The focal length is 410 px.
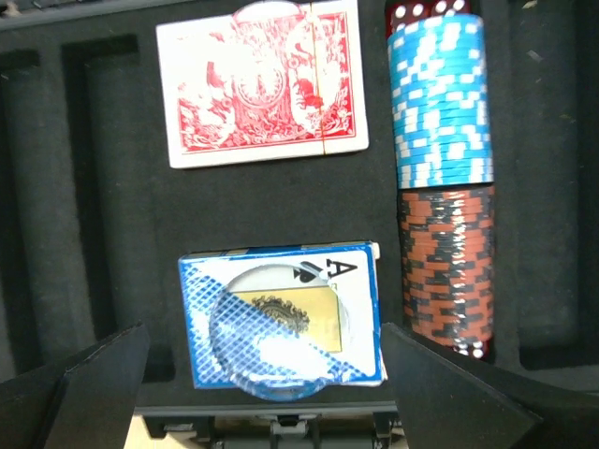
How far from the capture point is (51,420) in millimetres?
75

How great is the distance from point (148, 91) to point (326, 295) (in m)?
0.126

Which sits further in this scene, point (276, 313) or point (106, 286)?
point (106, 286)

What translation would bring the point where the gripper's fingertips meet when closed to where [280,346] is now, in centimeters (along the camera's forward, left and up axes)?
(4.4, -0.4, -1.9)

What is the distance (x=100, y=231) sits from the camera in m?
0.214

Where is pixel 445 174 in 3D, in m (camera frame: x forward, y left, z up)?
(0.171, -0.059, 0.020)

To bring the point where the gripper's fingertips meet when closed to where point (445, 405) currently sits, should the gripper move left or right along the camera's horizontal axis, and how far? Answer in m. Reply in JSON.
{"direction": "right", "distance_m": 0.047}

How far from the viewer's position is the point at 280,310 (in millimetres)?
187

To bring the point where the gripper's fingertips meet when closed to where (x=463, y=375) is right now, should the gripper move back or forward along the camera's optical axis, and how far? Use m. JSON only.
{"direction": "back", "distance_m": 0.055}

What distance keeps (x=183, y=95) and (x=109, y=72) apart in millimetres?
61

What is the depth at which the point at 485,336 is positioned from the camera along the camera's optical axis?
0.181 meters

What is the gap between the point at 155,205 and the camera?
0.632ft

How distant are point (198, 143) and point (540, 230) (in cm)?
17.4

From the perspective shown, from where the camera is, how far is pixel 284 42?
0.178 meters

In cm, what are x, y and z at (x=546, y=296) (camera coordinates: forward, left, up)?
(21.5, -12.6, -3.7)

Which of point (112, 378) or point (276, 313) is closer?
point (112, 378)

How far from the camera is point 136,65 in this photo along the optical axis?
8.20 inches

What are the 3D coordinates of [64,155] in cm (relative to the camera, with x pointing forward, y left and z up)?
(19.4, 11.8, 3.4)

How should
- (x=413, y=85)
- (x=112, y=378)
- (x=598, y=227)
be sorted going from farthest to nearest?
1. (x=598, y=227)
2. (x=413, y=85)
3. (x=112, y=378)

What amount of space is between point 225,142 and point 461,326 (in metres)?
0.131

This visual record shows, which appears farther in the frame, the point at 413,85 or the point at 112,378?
the point at 413,85

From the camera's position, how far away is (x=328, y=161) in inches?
7.39

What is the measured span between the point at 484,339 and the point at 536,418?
0.126 meters

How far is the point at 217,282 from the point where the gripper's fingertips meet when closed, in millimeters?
50

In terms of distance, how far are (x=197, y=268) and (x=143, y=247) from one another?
0.165 ft

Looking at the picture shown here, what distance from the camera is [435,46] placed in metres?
0.168

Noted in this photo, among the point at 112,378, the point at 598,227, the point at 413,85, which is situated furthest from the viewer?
the point at 598,227
